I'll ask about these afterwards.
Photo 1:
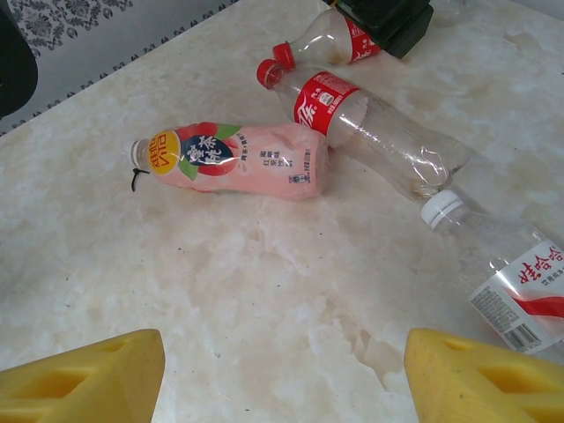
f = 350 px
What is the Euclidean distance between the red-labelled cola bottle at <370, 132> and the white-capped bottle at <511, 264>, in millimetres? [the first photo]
159 mm.

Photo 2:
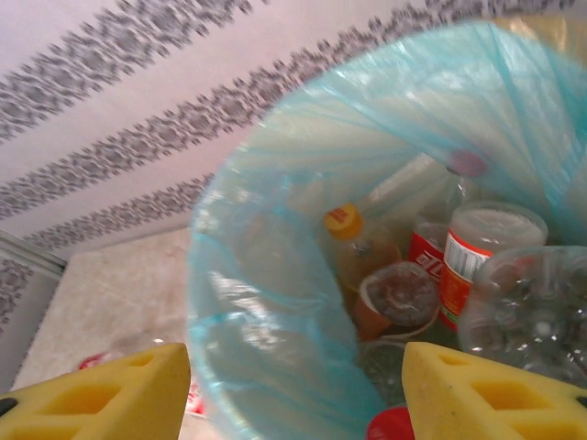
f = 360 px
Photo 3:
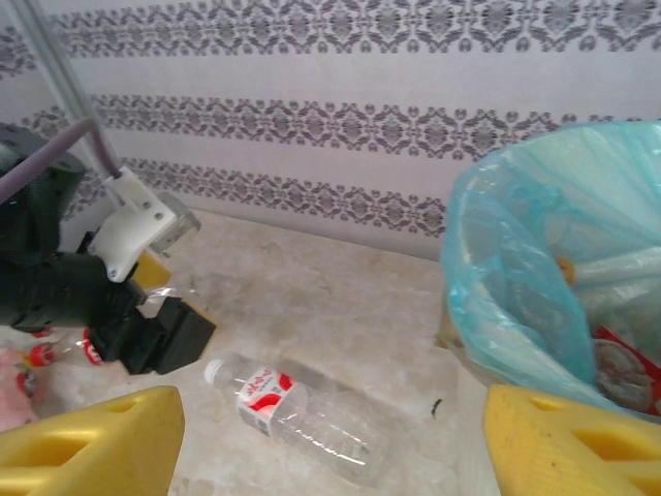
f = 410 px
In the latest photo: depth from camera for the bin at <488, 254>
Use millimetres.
199 mm.

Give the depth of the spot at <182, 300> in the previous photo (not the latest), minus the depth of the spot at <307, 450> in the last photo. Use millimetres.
199 mm.

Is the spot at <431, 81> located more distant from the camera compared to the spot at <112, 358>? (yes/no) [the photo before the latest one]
No.

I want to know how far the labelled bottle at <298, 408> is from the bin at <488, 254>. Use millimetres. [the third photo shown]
298 mm.

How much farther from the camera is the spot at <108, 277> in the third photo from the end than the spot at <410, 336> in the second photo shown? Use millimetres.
72 mm.

